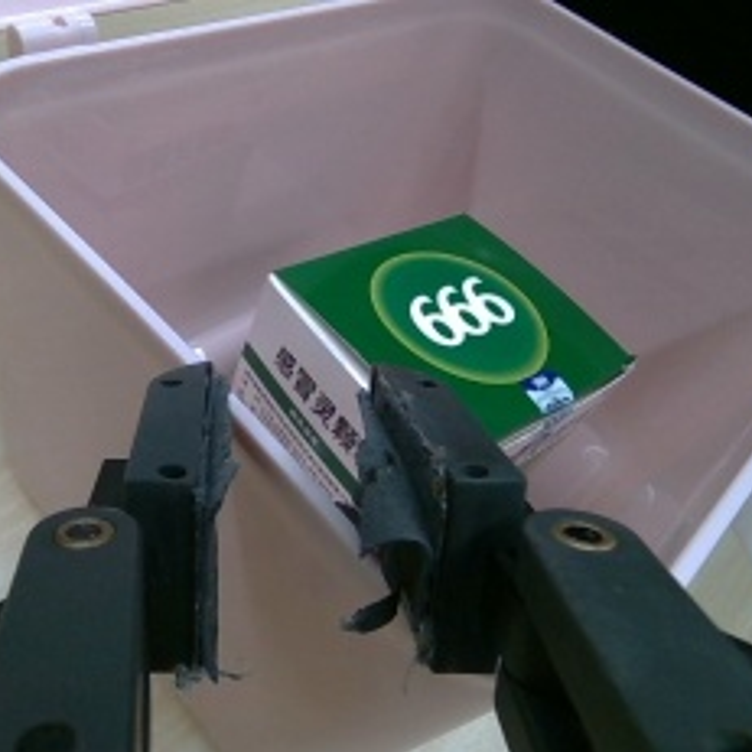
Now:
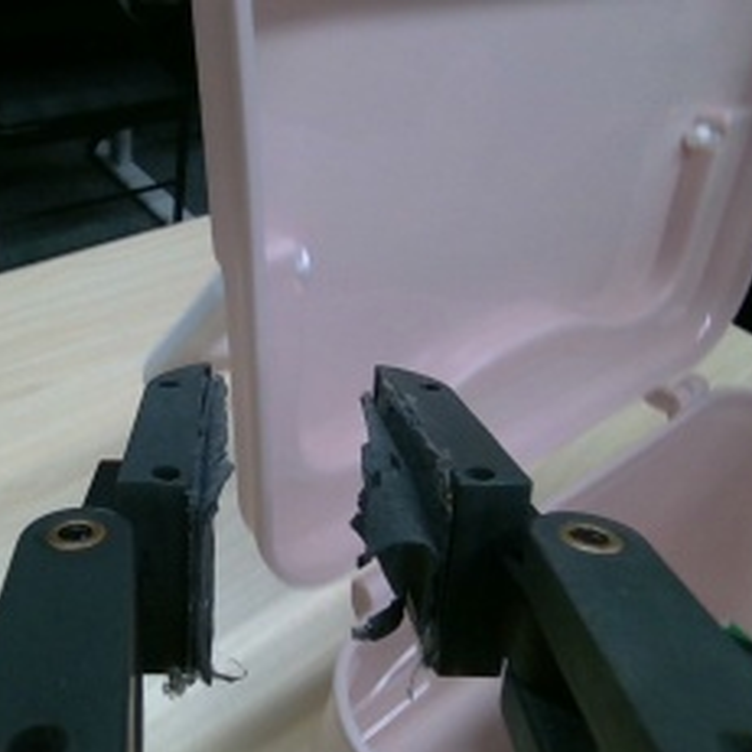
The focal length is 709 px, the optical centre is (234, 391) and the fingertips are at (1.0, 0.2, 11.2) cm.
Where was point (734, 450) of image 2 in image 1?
[448, 45]
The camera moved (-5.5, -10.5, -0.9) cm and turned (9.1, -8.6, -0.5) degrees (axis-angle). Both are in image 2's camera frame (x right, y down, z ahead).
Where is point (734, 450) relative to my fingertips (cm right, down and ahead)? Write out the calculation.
Match in image 1: (448, 45)
Lens distortion: small
Without the rotation = (448, 45) rotated by (-9.1, 8.6, 0.5) degrees = (555, 163)
Shift in y = 163 - 450 = -287 px
Pixels from centre = 163 - 391 = -228 px
Depth = (focal length × move down - pixels from centre × move ahead) / shift = (709 × (-10.5) - (-228) × (-0.9)) / (-287) = (-7444.5 - 205.2) / (-287) = -7649.7 / (-287) = 26.7 cm
Right of the camera ≈ 19.0 cm
Down from the camera ≈ 2.3 cm
Offset = (right, down, depth) - fingertips = (19.0, 2.3, 26.7) - (1.0, 0.2, 11.2) = (18.0, 2.1, 15.5) cm
Between the fingers? no
